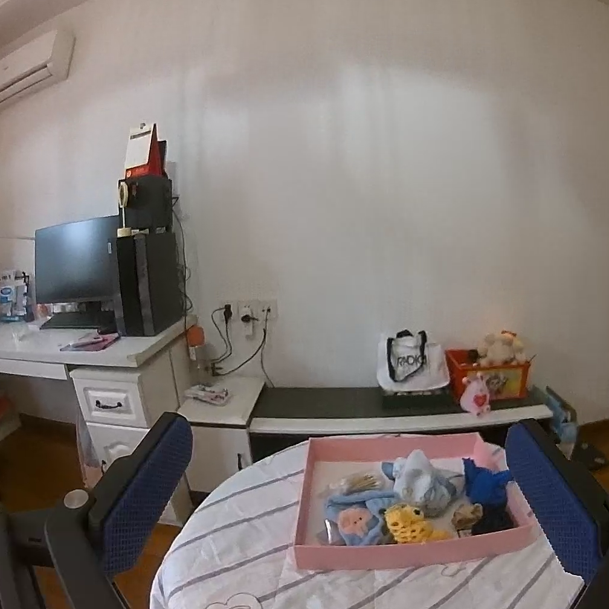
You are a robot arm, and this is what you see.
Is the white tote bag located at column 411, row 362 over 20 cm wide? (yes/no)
yes
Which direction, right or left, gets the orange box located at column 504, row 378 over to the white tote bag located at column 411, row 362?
left
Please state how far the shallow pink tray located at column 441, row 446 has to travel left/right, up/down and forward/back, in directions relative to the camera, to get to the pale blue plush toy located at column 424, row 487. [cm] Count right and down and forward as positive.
[-5.8, 0.2, -14.5]
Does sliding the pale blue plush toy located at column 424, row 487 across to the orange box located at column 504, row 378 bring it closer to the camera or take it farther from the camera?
farther
